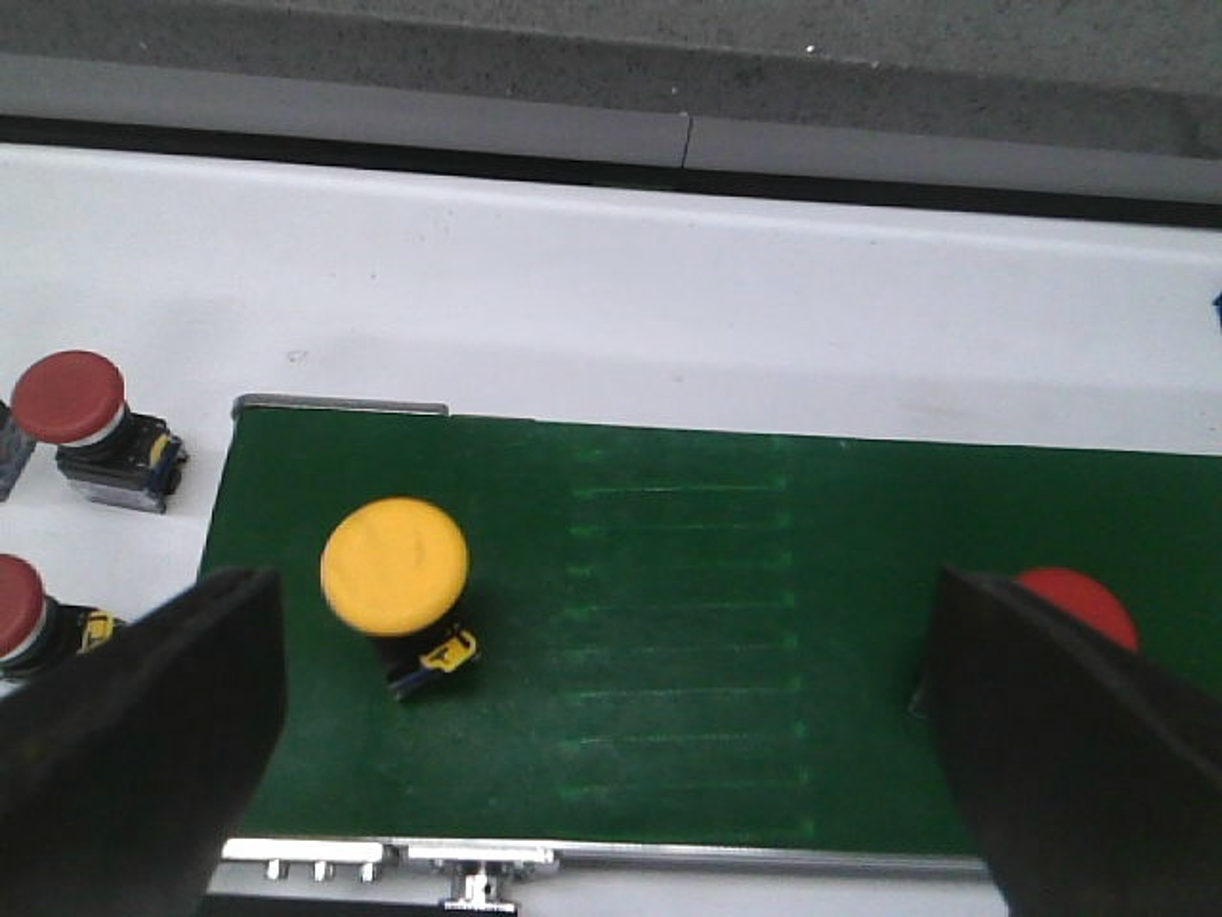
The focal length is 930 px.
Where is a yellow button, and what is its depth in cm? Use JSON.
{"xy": [396, 554], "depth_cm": 26.4}
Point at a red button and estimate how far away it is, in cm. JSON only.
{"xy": [65, 400], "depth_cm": 33.2}
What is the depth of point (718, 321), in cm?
46.0
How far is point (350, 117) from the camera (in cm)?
46.7
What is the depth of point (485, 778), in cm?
29.0
